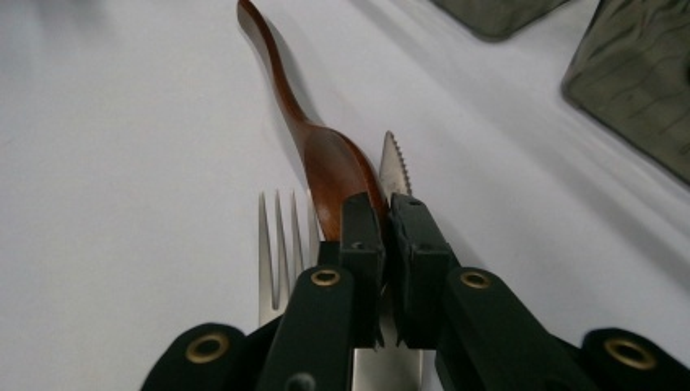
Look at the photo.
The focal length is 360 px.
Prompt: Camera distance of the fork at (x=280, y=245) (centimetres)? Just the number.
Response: 12.3

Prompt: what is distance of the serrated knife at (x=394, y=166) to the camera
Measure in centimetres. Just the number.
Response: 13.7

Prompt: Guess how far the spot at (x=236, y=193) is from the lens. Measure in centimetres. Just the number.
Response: 14.8

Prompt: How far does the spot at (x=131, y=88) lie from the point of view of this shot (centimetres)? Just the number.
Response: 19.4

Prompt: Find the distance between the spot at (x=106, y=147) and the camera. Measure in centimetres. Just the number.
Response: 17.5

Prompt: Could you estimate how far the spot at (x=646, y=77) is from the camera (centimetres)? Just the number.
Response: 11.2

